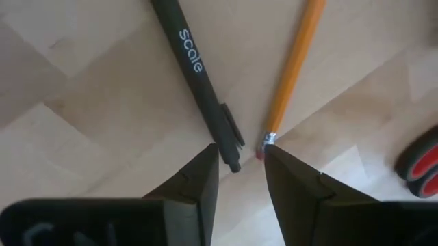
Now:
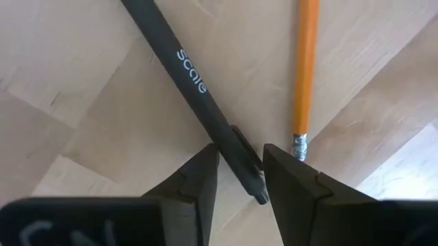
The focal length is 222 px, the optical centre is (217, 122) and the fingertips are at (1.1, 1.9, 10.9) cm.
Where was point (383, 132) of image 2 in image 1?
[325, 145]
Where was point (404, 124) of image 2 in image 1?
[340, 141]
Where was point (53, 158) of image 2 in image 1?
[33, 104]
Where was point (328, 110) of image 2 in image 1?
[294, 118]
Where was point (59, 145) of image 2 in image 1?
[45, 92]
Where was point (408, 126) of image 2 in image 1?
[342, 143]
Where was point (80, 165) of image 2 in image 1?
[60, 117]
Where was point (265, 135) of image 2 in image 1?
[243, 126]
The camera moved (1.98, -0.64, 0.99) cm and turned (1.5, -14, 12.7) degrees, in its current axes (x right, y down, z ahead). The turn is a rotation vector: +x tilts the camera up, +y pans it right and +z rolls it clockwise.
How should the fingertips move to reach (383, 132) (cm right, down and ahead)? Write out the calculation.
In image 1: (325, 145)
Lens distortion: small
With the camera's turn undone = (325, 145) rotated by (-1.5, 14, -12.7) degrees = (407, 120)
Parallax in x = 407 − 383 = 24 px
Pixels from centre = 407 − 217 = 190 px
Depth = (focal length × move right − pixels from centre × move ahead) / parallax = (222 × 1.98 − 190 × 0.99) / 24 = (439.56 − 188.1) / 24 = 251.46 / 24 = 10.5 cm
Right of the camera = (x − centre x) × depth / focal length = (383 − 217) × 10.5 / 222 = 7.9 cm
Down from the camera = (y − centre y) × depth / focal length = (132 − 122) × 10.5 / 222 = 0.5 cm
From the fingertips = (right, down, depth) − fingertips = (7.9, 0.5, 10.5) − (1.1, 1.9, 10.9) = (6.8, -1.4, -0.4) cm
Between the fingers? no
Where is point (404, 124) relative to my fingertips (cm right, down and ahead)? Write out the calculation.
In image 1: (340, 141)
Lens distortion: small
With the camera's turn undone = (340, 141) rotated by (-1.5, 14, -12.7) degrees = (426, 111)
Parallax in x = 426 − 404 = 22 px
Pixels from centre = 426 − 217 = 209 px
Depth = (focal length × move right − pixels from centre × move ahead) / parallax = (222 × 1.98 − 209 × 0.99) / 22 = (439.56 − 206.91) / 22 = 232.65 / 22 = 10.6 cm
Right of the camera ≈ 9.1 cm
Down from the camera ≈ 0.1 cm
From the fingertips = (right, down, depth) − fingertips = (9.1, 0.1, 10.6) − (1.1, 1.9, 10.9) = (8.0, -1.8, -0.3) cm
Between the fingers? no
